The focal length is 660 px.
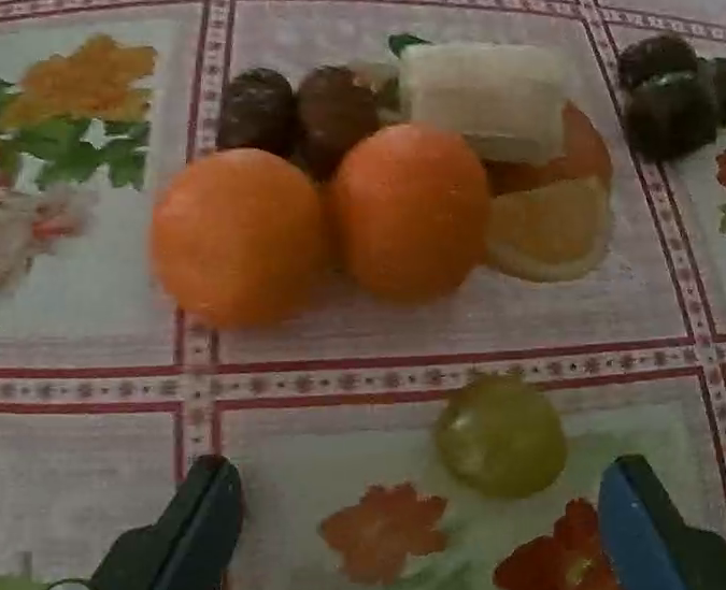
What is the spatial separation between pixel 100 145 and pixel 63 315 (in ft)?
0.15

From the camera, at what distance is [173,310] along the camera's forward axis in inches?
5.51

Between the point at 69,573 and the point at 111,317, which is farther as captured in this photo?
the point at 111,317

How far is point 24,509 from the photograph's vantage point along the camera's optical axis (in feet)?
0.39

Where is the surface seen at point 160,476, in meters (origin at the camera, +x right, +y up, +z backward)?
(-0.041, -0.036, -0.124)

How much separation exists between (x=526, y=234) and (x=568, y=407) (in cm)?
4.4

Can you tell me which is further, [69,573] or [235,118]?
[235,118]

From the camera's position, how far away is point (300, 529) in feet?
0.40

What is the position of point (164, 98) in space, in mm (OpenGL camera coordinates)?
(-53, 52, -165)

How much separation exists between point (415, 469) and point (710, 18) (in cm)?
20.1

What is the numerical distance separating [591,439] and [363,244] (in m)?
0.07

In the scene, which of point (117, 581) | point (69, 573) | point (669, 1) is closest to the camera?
point (117, 581)

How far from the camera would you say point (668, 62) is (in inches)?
6.86

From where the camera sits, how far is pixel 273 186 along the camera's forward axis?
0.12 metres

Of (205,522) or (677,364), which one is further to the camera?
(677,364)

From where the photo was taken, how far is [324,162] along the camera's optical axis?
146 millimetres

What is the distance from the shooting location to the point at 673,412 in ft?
0.46

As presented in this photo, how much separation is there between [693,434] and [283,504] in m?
0.09

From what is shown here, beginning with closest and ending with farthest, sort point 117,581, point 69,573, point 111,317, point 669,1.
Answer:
point 117,581
point 69,573
point 111,317
point 669,1

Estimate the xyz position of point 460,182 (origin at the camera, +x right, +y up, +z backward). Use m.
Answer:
(0.019, 0.022, -0.126)

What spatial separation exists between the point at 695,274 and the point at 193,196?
12.6 cm

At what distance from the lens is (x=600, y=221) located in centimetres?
16.2

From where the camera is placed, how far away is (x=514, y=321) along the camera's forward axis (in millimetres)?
147
